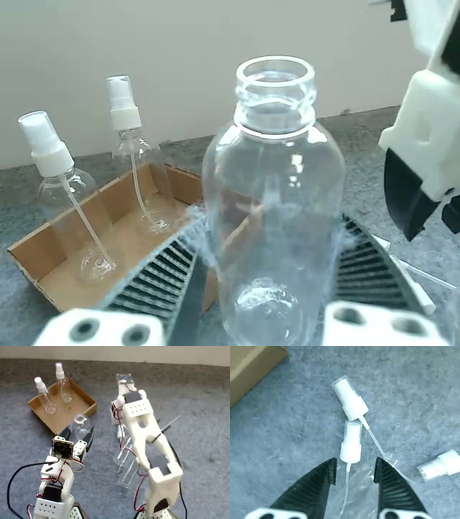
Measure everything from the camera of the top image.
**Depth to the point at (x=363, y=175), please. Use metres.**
0.359 m.

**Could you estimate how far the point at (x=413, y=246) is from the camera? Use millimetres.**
266 mm.

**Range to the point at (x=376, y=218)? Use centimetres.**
29.9 cm.

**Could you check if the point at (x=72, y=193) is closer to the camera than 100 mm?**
No.

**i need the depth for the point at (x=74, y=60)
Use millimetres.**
395 mm.

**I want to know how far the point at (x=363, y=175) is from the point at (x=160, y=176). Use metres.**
0.221 m.

